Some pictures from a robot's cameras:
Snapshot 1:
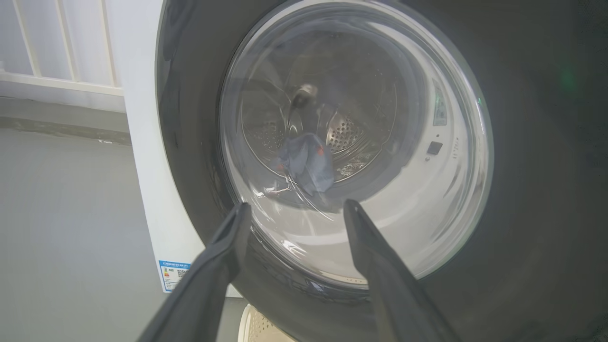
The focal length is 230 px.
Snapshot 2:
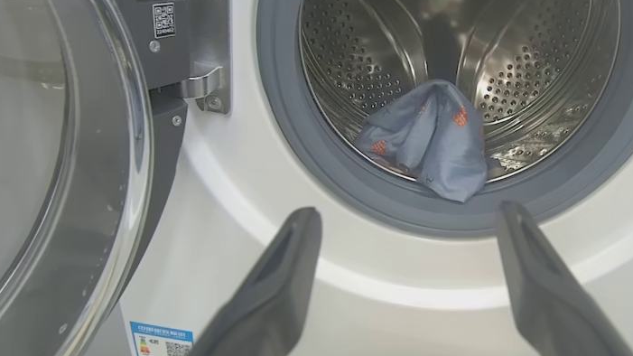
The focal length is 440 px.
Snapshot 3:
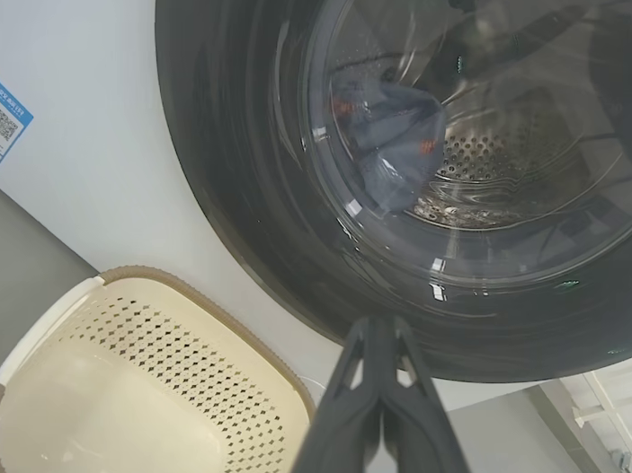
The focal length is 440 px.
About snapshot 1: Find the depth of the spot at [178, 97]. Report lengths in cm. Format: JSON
{"estimate_cm": 28.9}
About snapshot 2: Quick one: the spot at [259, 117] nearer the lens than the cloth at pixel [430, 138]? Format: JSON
{"estimate": true}
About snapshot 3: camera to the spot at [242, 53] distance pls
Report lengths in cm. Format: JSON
{"estimate_cm": 31.5}
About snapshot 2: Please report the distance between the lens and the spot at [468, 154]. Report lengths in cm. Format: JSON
{"estimate_cm": 42.4}
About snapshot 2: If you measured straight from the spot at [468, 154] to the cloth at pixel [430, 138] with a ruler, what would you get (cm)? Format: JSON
{"estimate_cm": 4.4}
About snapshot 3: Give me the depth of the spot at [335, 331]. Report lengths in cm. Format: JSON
{"estimate_cm": 40.5}
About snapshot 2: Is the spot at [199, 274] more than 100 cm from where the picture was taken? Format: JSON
{"estimate": false}
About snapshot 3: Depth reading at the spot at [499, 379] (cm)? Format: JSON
{"estimate_cm": 38.7}
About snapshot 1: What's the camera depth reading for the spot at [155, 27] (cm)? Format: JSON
{"estimate_cm": 26.6}
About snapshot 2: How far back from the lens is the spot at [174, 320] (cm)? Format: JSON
{"estimate_cm": 50.3}
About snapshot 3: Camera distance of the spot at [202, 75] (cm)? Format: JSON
{"estimate_cm": 32.6}
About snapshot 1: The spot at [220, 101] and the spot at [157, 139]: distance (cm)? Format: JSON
{"estimate_cm": 12.3}
